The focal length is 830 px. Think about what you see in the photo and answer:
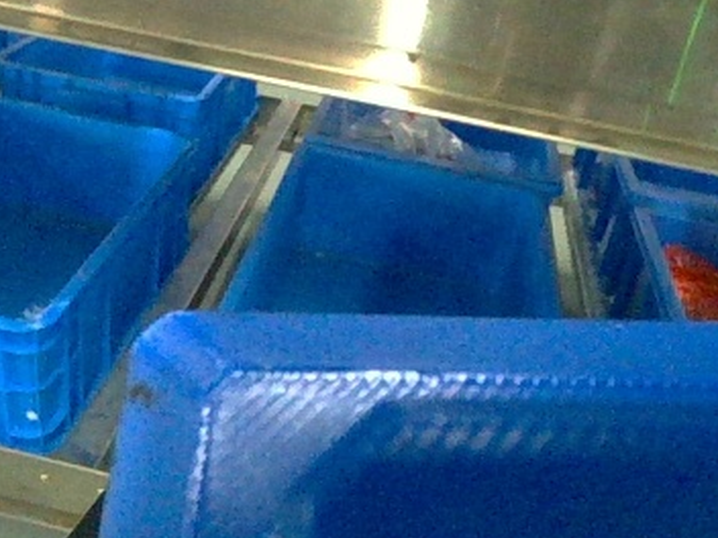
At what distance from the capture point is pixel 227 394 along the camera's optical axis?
7.8 centimetres

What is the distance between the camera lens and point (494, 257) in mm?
1087

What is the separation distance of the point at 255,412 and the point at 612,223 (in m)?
1.13

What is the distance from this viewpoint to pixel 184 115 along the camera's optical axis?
1.13 meters

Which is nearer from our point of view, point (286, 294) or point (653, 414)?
point (653, 414)

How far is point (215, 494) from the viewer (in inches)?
2.84

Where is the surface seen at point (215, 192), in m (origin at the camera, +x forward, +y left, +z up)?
(1.253, 0.223, 0.120)

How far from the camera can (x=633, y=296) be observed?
3.364ft

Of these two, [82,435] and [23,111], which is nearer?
[82,435]

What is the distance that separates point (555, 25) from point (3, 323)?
509 mm

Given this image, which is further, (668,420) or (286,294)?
(286,294)

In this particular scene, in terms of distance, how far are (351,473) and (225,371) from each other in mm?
17

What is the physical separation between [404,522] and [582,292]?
1.18 meters

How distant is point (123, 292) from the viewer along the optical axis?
34.29 inches

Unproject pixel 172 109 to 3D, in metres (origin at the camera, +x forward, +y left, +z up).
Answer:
(1.120, 0.261, 0.225)

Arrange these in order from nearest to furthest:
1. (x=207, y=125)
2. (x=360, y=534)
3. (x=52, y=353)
(x=360, y=534) < (x=52, y=353) < (x=207, y=125)

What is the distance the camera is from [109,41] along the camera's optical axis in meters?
0.44

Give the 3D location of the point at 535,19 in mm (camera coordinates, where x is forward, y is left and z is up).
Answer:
(393, -86, 123)

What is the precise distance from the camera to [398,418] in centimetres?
7.4

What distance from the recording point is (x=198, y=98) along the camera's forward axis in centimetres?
111.8

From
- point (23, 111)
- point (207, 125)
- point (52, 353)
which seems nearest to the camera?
point (52, 353)

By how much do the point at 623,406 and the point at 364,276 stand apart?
40.37 inches
